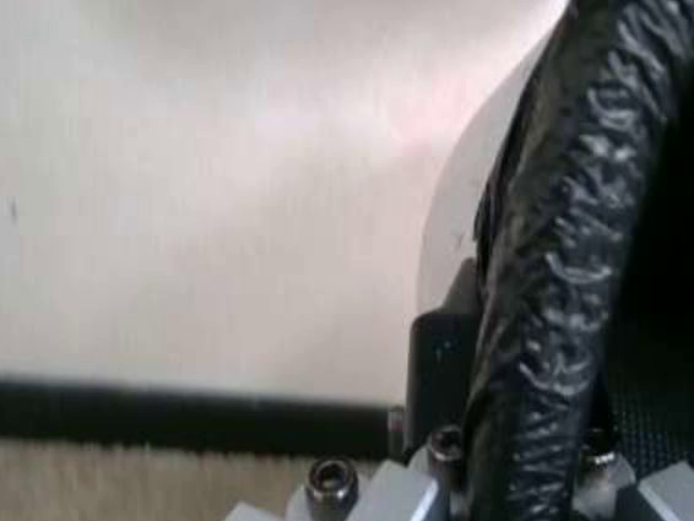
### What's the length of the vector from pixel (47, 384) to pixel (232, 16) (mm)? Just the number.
279

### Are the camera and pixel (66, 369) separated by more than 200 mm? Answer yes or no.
yes

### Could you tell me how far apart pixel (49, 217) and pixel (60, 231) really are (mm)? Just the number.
10

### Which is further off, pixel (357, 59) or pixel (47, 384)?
pixel (47, 384)

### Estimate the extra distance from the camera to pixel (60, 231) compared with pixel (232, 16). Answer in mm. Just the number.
61

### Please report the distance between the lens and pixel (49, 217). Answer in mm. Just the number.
441

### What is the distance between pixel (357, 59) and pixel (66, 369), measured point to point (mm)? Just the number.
299

